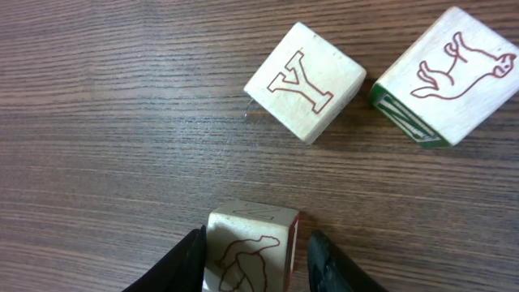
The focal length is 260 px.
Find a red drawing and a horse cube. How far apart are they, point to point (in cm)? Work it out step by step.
Red drawing: at (476, 65), depth ≈ 7.4 cm
Horse cube: at (251, 227), depth ≈ 9.0 cm
Offset in the image plane ≈ 8.2 cm
Depth offset = 9.0 − 7.4 = 1.6 cm
Total distance = √(offset in the image plane² + depth offset²) = √(8.2² + 1.6²) = 8.4 cm
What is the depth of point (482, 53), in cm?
7.4
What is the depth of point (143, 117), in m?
0.143
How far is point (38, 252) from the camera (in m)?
0.163
